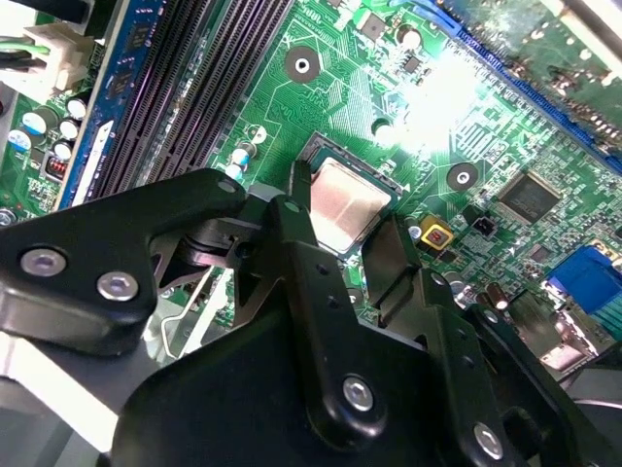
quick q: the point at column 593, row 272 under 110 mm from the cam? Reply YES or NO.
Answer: NO
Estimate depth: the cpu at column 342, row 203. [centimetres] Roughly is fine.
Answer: It's about 15 cm away.
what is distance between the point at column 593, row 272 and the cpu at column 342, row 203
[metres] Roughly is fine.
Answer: 0.11 m or so.
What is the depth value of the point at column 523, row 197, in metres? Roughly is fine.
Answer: Around 0.16 m.
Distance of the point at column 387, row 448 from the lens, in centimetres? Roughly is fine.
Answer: Depth: 6 cm.
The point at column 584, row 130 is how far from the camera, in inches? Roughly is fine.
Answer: The camera is 5 in from the point at column 584, row 130.
